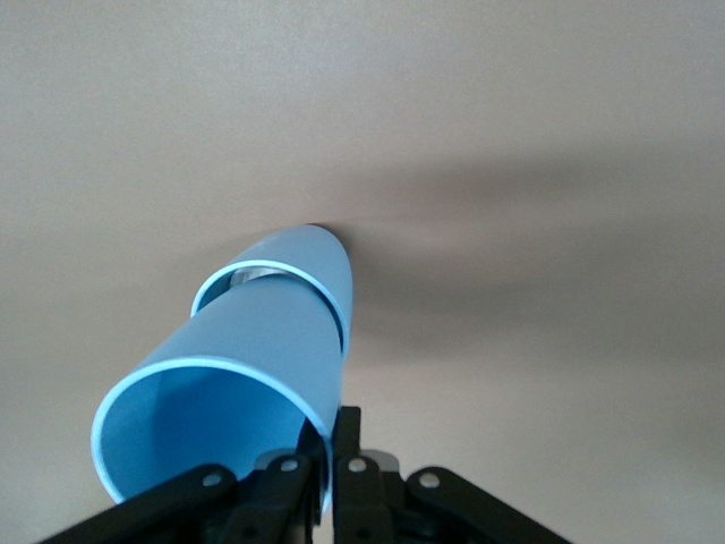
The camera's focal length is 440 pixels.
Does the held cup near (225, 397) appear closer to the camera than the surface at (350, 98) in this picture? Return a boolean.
True
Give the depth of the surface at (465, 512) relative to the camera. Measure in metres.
It's roughly 0.097 metres from the lens.
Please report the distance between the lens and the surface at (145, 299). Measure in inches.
Close to 13.0 inches.
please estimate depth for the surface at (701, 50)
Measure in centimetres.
24.4 centimetres, roughly.
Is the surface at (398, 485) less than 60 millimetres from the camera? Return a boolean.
False
